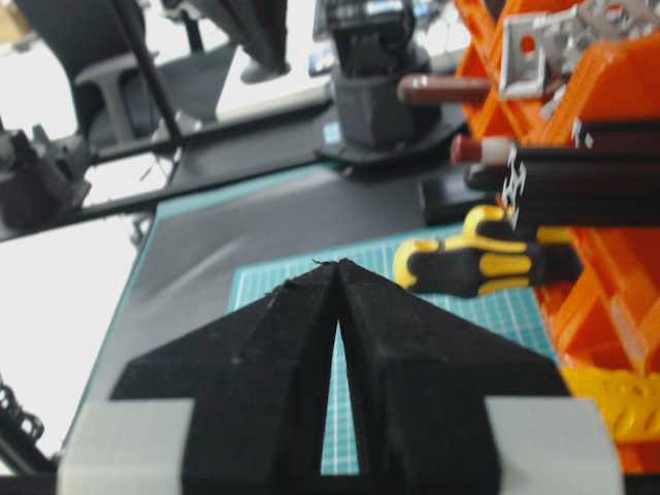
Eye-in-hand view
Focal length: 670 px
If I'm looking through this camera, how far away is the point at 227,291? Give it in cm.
61.7 centimeters
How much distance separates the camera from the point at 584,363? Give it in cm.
28.4 centimeters
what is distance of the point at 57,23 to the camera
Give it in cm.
148.6 centimeters
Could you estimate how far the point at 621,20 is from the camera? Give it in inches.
9.8 inches
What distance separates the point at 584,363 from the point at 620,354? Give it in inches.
0.7 inches
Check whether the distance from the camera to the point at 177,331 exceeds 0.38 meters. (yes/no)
yes
